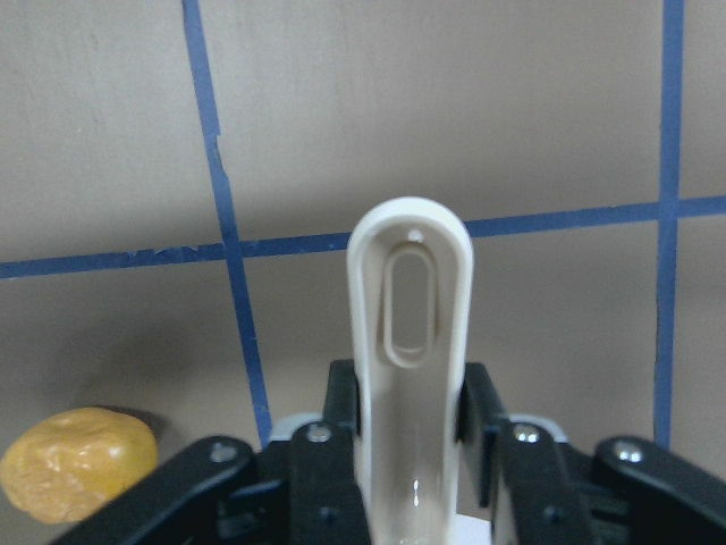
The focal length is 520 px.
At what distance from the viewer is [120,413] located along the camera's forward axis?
0.317 meters

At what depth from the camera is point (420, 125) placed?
279 millimetres

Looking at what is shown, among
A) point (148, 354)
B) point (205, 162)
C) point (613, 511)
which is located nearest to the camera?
point (613, 511)

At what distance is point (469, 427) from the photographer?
0.135 m

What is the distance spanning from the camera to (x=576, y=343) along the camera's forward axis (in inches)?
11.53

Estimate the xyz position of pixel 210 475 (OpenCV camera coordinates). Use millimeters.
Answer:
(-29, 37, 95)

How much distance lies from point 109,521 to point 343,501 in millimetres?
37

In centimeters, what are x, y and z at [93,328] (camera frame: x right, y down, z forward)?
(-16.7, 3.5, 31.9)

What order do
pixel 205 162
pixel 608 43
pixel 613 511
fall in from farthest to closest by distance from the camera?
1. pixel 205 162
2. pixel 608 43
3. pixel 613 511

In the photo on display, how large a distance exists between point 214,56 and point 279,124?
1.95 inches

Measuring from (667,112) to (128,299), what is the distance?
315 mm

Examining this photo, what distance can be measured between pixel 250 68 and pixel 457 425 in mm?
220

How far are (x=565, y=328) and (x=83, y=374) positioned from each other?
29.1cm

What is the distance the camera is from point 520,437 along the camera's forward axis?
10.5cm

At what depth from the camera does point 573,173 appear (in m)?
0.277

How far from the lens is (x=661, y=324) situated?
0.288 m

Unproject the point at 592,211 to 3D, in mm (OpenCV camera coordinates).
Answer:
(120, -32, 281)

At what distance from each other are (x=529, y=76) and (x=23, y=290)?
1.042 feet

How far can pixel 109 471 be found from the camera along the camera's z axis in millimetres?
289

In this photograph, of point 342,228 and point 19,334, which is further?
point 19,334

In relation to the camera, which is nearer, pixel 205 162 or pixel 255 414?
pixel 205 162

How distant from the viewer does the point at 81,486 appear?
11.25 inches
